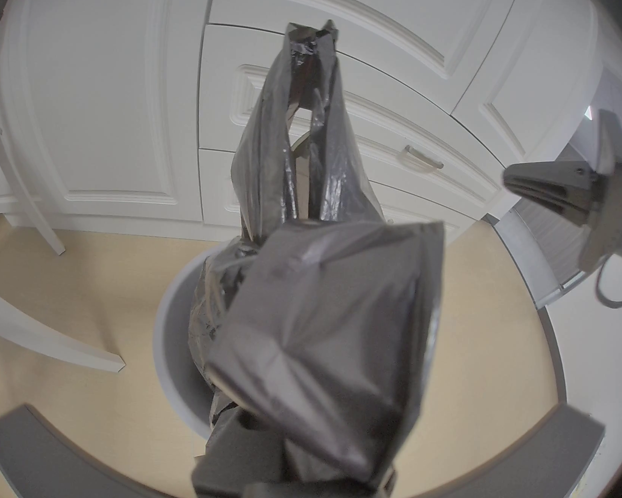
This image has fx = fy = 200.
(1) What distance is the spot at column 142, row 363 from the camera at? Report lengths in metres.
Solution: 0.256 m.
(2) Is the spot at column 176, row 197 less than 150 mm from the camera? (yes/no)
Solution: No.
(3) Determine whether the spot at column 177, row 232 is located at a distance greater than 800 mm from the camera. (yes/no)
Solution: No.
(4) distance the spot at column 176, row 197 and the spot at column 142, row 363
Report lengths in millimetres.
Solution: 336 mm.
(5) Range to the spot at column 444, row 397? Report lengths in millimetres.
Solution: 422 mm.
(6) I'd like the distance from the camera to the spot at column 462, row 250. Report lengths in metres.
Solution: 0.978 m.
